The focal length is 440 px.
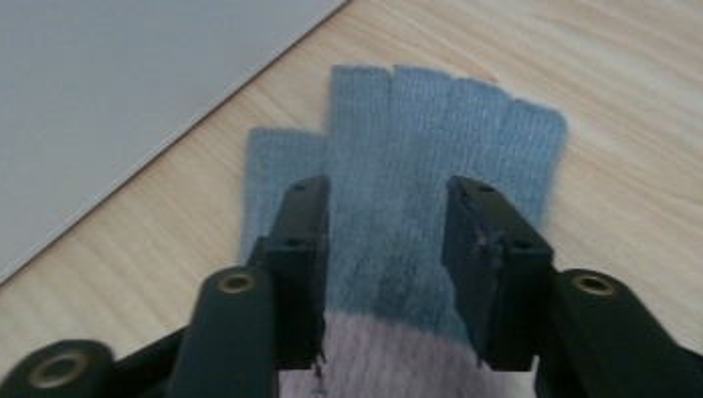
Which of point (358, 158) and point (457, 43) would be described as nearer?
point (358, 158)

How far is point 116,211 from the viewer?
0.522ft

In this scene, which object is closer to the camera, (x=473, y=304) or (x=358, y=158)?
(x=473, y=304)

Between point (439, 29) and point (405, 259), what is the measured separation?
0.423ft

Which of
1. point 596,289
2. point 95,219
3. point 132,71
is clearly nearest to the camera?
point 596,289

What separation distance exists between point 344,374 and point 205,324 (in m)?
0.047

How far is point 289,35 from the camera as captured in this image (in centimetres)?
18.8

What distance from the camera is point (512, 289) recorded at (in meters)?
0.074

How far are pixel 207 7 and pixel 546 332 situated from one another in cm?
13.8

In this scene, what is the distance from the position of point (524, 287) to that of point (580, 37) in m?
0.172

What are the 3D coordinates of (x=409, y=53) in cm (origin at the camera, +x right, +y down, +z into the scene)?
(2.6, -6.5, 19.6)

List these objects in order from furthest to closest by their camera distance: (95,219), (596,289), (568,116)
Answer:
(568,116), (95,219), (596,289)

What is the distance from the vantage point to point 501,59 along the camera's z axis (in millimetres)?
194

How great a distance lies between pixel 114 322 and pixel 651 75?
23.2 cm

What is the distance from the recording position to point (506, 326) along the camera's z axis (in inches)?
2.97

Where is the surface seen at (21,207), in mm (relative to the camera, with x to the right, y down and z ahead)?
(-102, 2, 134)

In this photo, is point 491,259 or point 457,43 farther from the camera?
point 457,43

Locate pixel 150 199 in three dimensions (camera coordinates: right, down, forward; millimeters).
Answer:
(-75, 0, 162)

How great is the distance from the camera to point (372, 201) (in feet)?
0.448

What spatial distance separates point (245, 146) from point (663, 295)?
0.511ft

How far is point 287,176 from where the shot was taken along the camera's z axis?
0.527 feet

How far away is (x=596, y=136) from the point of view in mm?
175

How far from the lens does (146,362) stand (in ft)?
0.206
